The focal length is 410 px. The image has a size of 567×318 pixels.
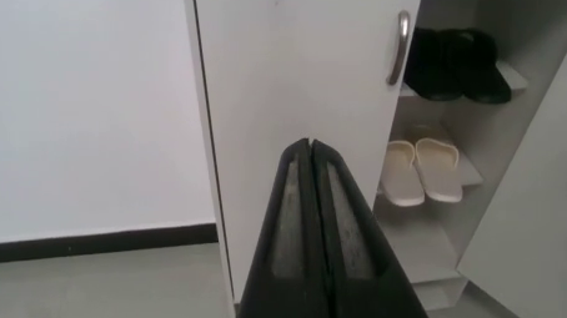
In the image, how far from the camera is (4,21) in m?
0.707

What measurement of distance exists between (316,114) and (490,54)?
35.9 centimetres

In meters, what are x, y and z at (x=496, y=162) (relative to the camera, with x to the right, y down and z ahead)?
(0.406, 0.007, 0.778)

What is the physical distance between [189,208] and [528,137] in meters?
0.767

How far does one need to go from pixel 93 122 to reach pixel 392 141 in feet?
2.067

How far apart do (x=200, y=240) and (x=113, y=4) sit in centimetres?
64.2

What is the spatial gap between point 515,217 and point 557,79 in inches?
10.61

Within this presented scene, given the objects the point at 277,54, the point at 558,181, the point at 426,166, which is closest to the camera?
the point at 277,54

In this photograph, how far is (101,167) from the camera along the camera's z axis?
0.929 meters

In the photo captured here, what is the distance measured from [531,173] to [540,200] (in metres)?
0.050

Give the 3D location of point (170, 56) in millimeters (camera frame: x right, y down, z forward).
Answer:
(-217, -197, 789)

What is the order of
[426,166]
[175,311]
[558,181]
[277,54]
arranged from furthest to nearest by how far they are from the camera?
[175,311], [426,166], [558,181], [277,54]

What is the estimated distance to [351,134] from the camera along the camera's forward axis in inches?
22.96

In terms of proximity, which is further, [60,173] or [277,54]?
[60,173]

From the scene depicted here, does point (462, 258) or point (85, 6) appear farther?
point (462, 258)

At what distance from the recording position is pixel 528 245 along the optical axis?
750mm

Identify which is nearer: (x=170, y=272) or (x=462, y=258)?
(x=462, y=258)

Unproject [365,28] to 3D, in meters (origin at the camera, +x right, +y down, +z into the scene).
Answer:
(0.096, -0.154, 0.483)

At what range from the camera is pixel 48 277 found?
1044 millimetres

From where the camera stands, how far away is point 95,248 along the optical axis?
107.2cm

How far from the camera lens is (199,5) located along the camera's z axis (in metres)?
0.435

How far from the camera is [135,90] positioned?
82.2 cm

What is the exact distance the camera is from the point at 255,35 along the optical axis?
46.6 centimetres
